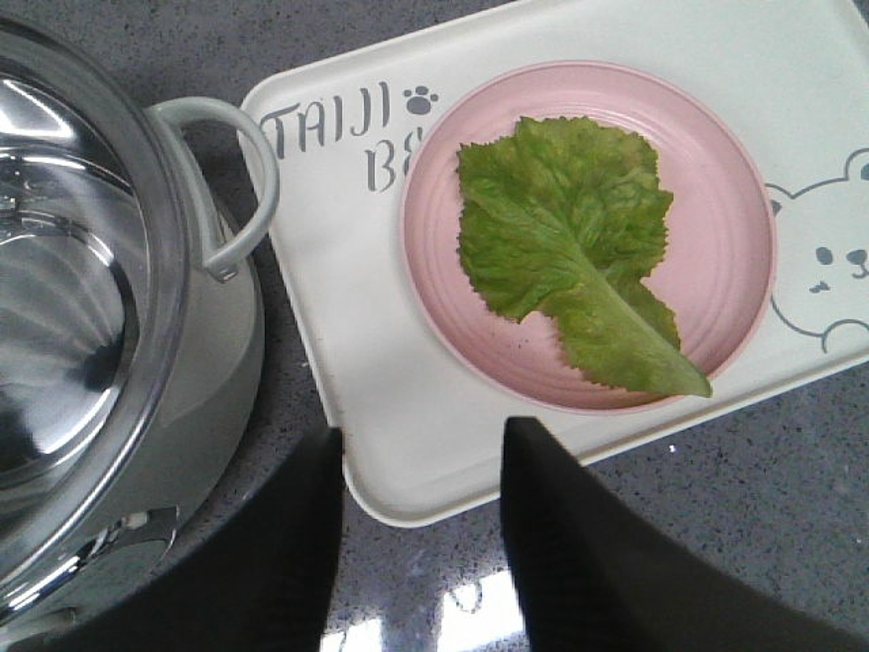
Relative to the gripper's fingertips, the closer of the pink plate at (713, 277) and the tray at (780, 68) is the pink plate.
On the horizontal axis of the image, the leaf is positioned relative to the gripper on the right.
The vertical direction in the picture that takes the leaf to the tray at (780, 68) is up.
